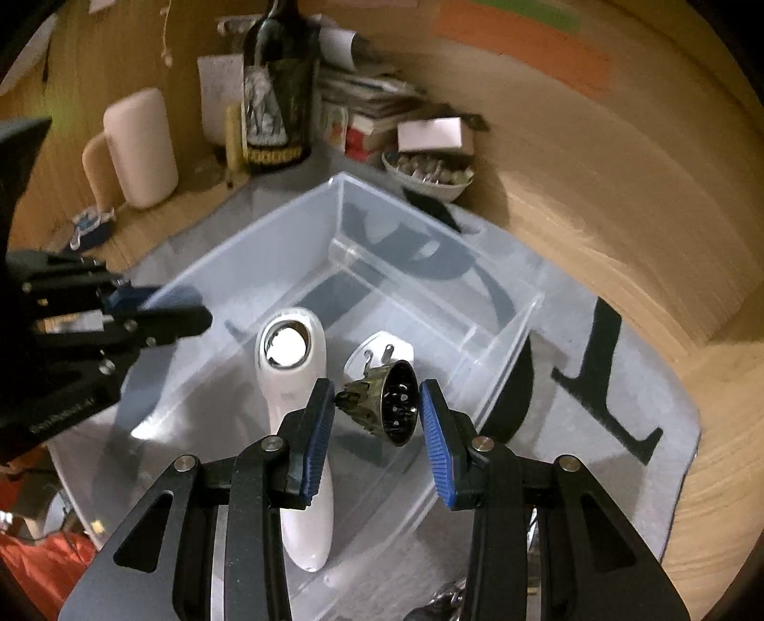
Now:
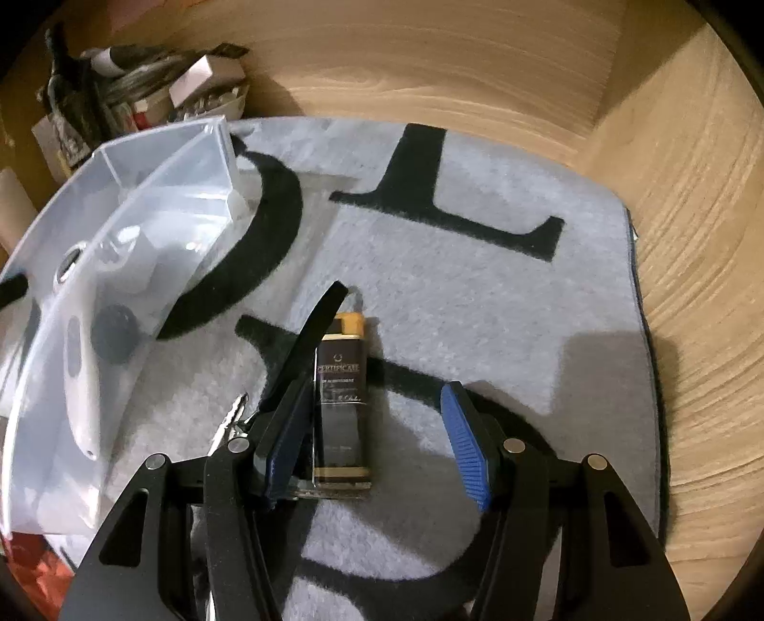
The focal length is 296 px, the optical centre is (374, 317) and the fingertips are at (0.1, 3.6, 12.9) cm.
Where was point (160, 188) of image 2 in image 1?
[387, 265]
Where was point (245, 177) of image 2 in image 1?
[484, 307]
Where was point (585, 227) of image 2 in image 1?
[672, 439]
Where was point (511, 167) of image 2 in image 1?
[651, 377]
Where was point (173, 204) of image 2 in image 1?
[399, 292]
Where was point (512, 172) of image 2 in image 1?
[650, 381]
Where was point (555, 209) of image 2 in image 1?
[662, 422]
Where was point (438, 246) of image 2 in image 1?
[600, 444]
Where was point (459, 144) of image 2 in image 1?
[628, 341]
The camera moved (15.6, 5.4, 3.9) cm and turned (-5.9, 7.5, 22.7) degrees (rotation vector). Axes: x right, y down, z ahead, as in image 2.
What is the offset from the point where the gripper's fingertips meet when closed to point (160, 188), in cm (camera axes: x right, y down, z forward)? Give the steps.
Same point in image 1: (387, 265)
Lens distortion: too large to triangulate
Depth by eye ≈ 18.7 cm
Right of the camera ≈ -18.4 cm
Down from the camera ≈ -11.1 cm
Offset = (right, down, depth) − fingertips = (-18.4, -11.1, 18.7) − (0.1, 3.6, 12.9) = (-18.5, -14.7, 5.8) cm
Between the fingers? no
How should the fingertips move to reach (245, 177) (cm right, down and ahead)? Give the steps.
Same point in image 1: (484, 307)
Lens distortion: too large to triangulate
Depth by eye ≈ 21.4 cm
Right of the camera ≈ -10.9 cm
Down from the camera ≈ -11.9 cm
Offset = (right, down, depth) − fingertips = (-10.9, -11.9, 21.4) − (0.1, 3.6, 12.9) = (-11.0, -15.5, 8.5) cm
Between the fingers? no
